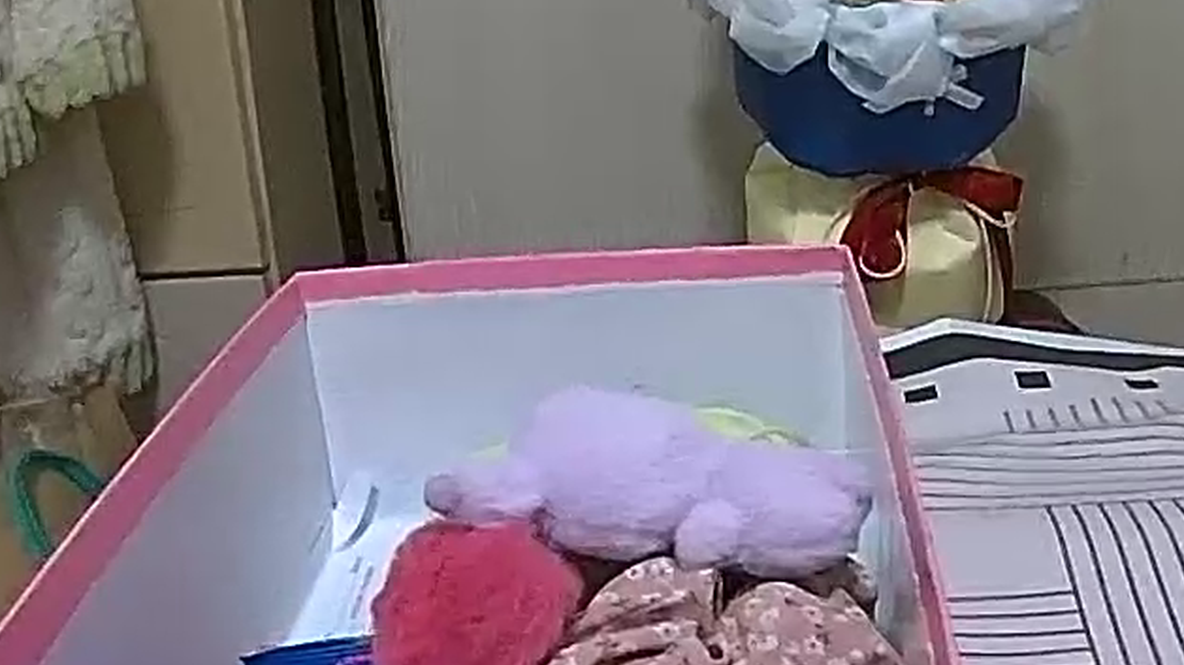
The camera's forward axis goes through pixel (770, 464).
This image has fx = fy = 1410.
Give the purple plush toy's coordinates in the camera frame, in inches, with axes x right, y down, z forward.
(-1.6, 1.2, 14.1)
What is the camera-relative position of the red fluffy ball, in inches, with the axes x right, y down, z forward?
(-2.7, 2.3, 12.9)
